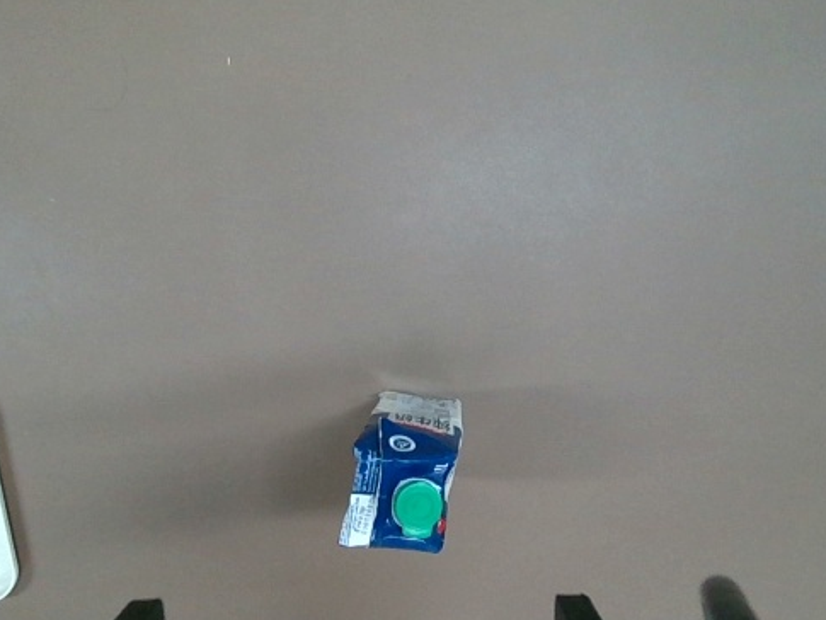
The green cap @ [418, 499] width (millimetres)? 30 millimetres.
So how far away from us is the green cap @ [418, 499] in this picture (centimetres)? 41.9 centimetres.
